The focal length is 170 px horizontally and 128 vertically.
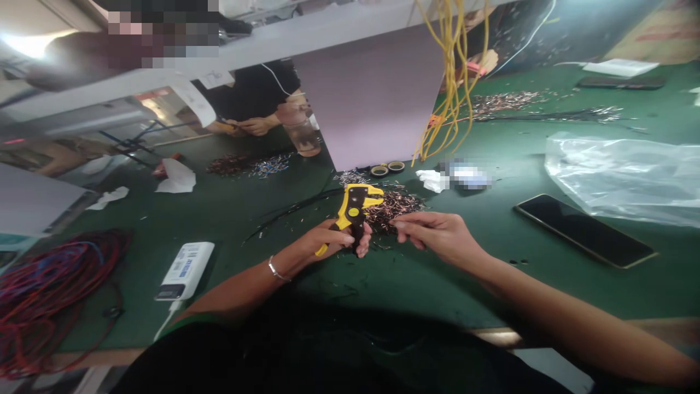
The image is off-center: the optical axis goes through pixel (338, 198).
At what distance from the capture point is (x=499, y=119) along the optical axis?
53.1 centimetres

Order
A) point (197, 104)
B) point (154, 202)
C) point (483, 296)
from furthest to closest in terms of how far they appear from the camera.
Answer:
point (154, 202)
point (483, 296)
point (197, 104)

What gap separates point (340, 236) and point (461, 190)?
0.334m

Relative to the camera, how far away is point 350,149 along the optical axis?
1.404ft

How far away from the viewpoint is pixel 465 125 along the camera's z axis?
54.4 centimetres

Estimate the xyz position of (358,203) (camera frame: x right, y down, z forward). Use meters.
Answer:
(0.032, 0.010, 0.282)

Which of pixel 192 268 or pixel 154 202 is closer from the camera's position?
pixel 192 268

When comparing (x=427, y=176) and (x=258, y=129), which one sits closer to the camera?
(x=427, y=176)

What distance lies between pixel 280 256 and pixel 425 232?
0.238 metres

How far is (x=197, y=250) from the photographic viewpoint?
40.8 cm

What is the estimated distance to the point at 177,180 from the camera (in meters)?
0.608

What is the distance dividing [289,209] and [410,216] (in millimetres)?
316

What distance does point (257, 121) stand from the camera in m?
0.663

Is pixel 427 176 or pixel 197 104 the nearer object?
pixel 197 104

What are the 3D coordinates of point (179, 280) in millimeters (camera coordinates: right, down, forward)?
(-341, 228, 369)

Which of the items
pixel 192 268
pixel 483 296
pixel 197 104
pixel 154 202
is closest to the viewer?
pixel 197 104

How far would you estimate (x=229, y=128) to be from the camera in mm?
653

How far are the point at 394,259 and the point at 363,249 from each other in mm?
90

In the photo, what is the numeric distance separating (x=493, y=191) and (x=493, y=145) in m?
0.207

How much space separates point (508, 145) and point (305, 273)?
664 mm

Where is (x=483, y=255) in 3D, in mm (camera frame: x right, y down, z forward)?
(179, 93, 216)

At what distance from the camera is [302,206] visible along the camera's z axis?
462 mm

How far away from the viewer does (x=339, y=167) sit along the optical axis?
494 mm
